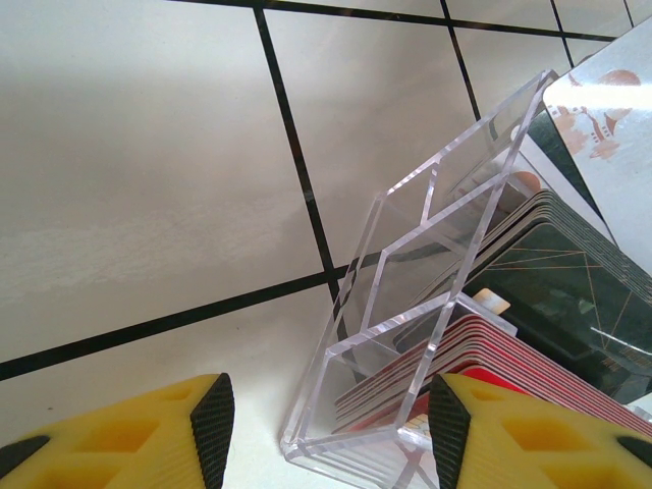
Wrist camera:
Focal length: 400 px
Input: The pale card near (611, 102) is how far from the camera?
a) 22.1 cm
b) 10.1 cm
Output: b
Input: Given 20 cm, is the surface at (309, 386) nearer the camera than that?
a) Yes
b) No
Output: a
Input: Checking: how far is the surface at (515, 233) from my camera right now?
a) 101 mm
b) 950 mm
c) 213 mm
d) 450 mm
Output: a
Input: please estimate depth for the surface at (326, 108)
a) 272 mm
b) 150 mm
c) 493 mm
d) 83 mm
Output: b
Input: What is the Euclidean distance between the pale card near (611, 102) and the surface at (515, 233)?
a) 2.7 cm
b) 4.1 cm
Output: b
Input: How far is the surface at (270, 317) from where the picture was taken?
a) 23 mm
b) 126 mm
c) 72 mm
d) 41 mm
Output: b
